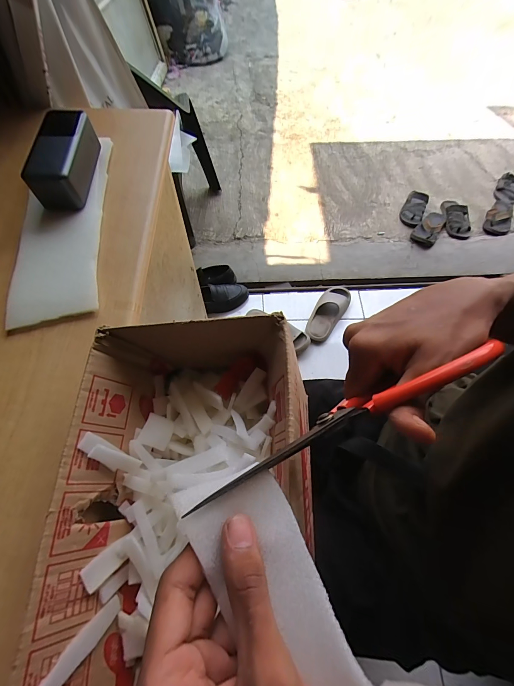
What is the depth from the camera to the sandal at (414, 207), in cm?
150.8
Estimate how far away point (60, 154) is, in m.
0.371
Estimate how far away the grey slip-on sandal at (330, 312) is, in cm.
119.1
